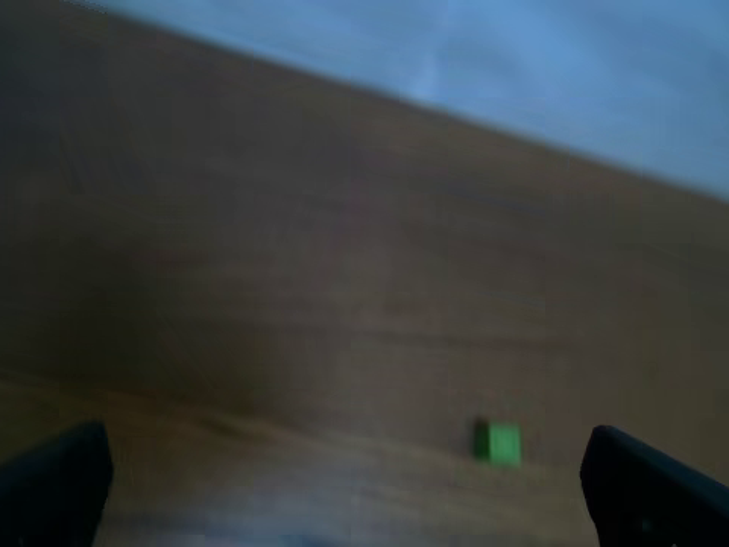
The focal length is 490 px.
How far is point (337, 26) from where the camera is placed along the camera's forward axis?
0.50 meters

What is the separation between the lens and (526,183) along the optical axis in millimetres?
588

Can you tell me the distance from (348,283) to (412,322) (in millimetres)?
69

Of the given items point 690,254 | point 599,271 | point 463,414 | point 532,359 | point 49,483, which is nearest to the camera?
point 49,483

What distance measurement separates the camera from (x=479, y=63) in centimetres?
52.5

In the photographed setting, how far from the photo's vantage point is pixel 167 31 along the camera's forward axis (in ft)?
1.72

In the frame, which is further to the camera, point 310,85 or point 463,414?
point 310,85

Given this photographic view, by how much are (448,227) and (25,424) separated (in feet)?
1.33

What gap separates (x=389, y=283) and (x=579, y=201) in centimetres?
28.7

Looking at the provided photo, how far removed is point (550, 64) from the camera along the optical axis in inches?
20.46

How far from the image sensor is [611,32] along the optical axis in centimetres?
48.4

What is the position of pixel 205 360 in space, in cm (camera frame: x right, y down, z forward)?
(-12.5, 6.9, 38.1)

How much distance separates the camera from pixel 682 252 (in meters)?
0.62

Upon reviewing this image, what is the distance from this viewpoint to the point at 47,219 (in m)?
0.39

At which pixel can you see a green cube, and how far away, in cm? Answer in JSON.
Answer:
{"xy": [498, 442], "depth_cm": 42.0}

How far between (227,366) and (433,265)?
22.3cm

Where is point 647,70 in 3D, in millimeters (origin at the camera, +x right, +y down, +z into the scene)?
(289, -207, 515)

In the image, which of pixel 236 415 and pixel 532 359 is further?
pixel 532 359
